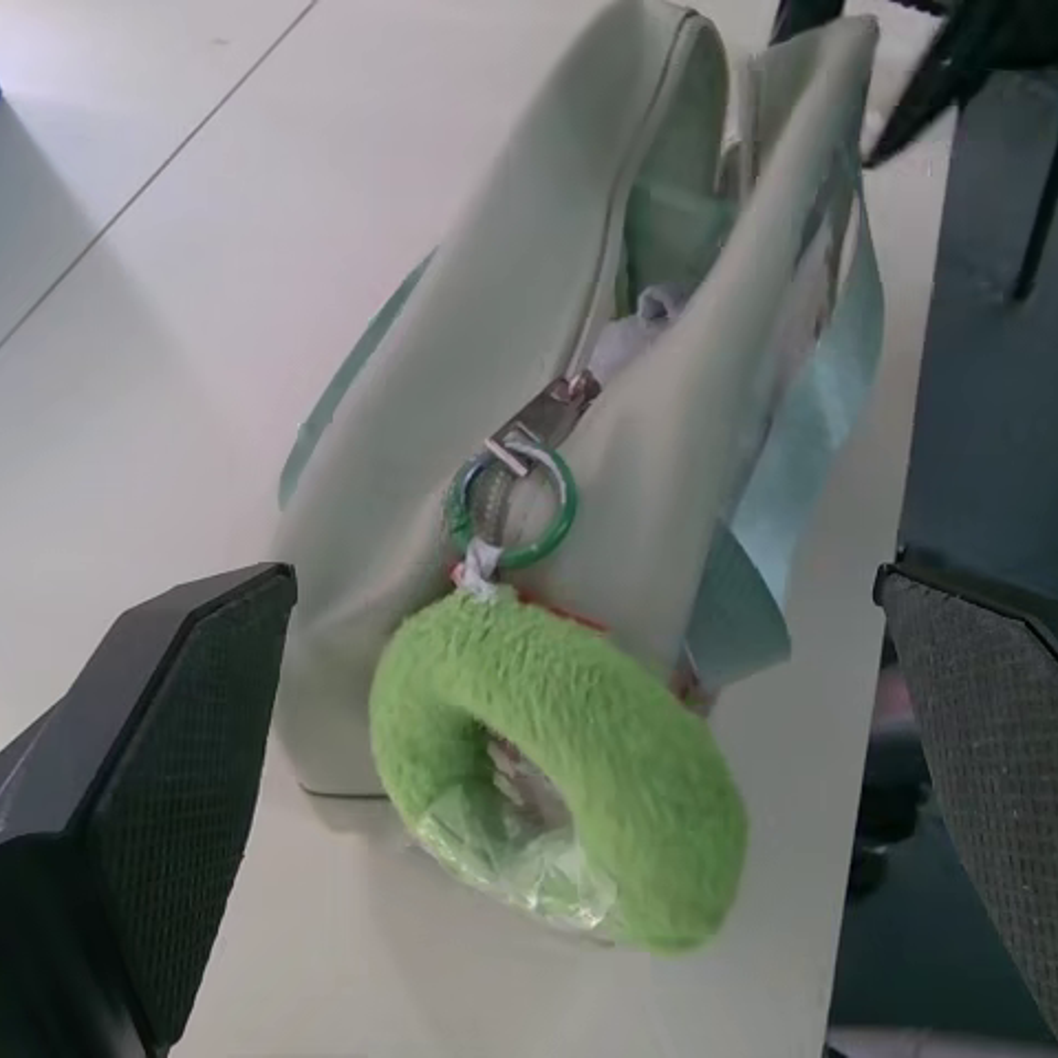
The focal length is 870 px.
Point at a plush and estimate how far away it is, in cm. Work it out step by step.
Location: (472, 666)
Endpoints: (380, 664), (741, 856)
Size in the image = √((741 − 380)² + (856 − 664)²) = 409 px
Physical size ≈ 6.6 cm
Distance from the camera = focal length × physical size ÷ size in the image = 870 × 6.6 ÷ 409 = 14.0 cm
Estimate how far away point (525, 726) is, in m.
0.133
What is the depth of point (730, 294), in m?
0.180
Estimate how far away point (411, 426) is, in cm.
17.7
